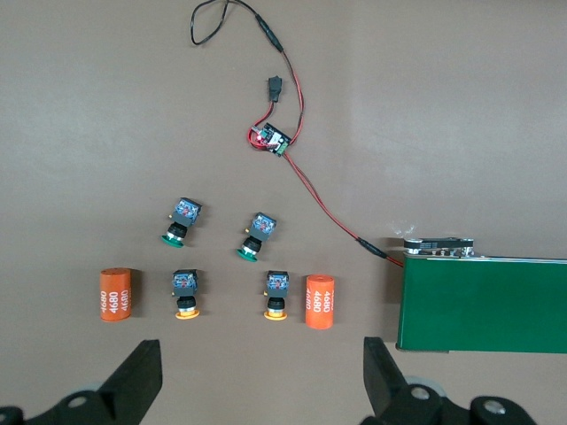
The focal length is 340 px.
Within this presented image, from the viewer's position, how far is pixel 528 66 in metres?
0.556

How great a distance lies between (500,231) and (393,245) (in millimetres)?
187

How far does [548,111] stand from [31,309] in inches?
37.05

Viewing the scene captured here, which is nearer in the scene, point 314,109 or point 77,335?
point 314,109

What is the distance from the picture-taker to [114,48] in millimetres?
540

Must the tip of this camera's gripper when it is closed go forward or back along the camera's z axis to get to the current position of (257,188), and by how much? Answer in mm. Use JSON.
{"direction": "forward", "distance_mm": 410}

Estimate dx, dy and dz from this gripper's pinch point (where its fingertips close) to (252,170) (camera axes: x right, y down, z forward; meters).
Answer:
(-0.046, -0.138, 0.405)

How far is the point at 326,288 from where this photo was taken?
0.552 meters

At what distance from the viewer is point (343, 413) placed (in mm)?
628

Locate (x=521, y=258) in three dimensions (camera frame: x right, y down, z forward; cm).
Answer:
(41.2, 7.3, 59.6)

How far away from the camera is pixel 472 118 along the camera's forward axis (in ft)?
1.853

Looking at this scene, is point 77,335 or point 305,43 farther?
point 77,335

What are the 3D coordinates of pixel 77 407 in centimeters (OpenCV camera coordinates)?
(-6.1, 5.6, 10.0)

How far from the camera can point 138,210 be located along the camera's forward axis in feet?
1.884

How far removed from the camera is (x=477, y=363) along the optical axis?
62.0 centimetres

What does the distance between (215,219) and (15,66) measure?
395 mm

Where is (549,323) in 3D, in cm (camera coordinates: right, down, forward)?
(41.6, 16.9, 53.7)

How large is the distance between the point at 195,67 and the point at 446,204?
0.473 metres

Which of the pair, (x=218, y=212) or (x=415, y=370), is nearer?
(x=218, y=212)

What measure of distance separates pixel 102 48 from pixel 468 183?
638 mm

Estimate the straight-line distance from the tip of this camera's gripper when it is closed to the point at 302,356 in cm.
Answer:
48.8

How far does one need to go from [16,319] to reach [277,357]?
1.509 ft

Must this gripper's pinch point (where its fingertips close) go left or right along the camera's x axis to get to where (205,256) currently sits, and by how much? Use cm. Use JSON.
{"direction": "left", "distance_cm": 12.9}

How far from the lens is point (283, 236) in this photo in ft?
1.922

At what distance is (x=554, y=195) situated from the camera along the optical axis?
584 mm
